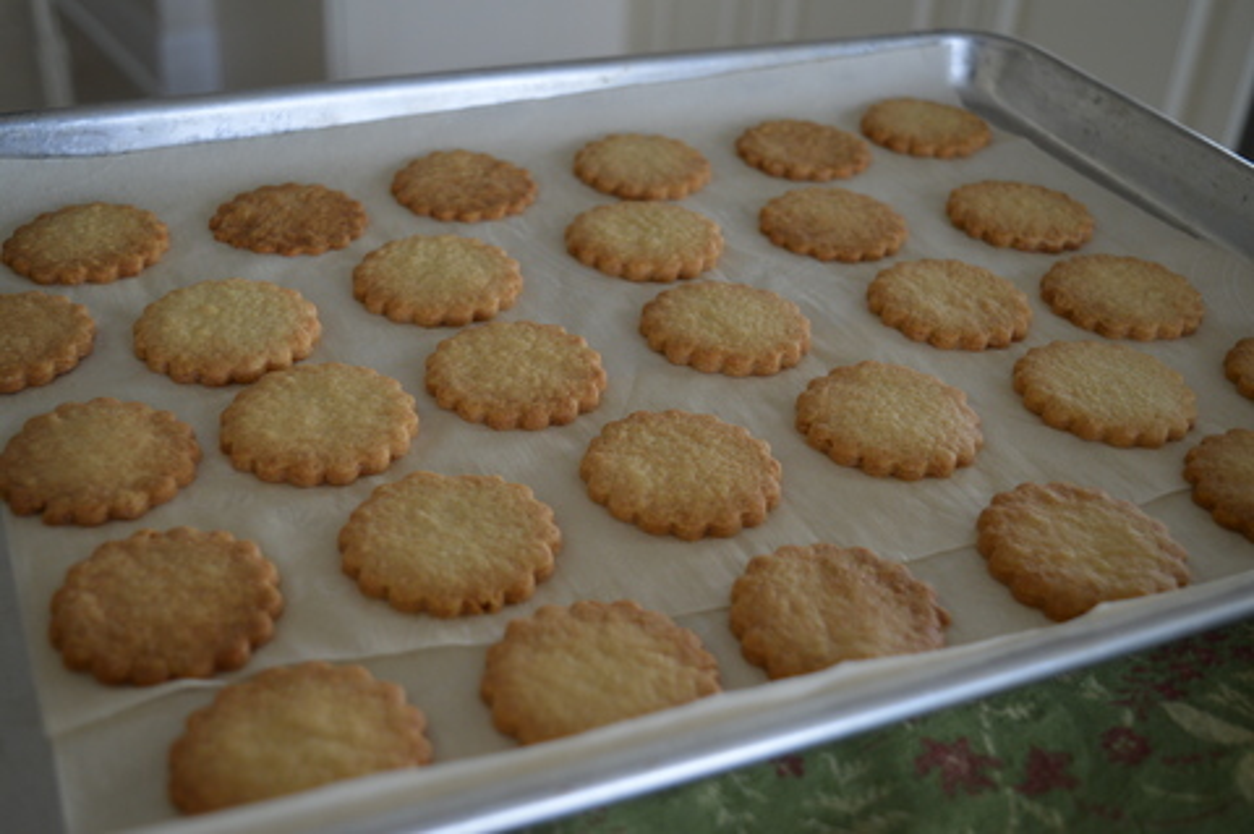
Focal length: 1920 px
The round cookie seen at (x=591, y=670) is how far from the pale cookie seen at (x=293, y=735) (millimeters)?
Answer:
75 mm
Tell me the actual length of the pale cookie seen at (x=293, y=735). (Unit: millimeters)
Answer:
60 mm
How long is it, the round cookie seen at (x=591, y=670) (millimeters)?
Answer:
57 mm
